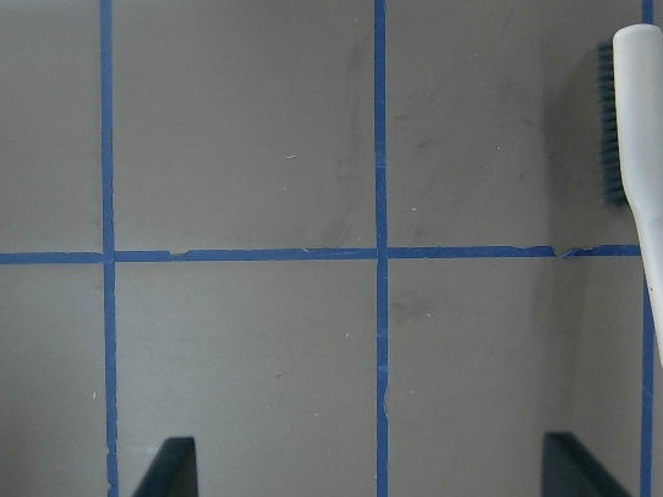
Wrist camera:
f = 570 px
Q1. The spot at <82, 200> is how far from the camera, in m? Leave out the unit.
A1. 0.501

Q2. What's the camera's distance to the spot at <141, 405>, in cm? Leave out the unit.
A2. 50.9

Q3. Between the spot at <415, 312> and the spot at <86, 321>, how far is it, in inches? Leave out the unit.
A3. 11.6

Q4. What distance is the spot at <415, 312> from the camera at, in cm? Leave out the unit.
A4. 50.7

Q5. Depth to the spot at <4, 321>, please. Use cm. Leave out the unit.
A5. 50.5

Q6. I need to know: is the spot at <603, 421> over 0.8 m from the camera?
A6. no

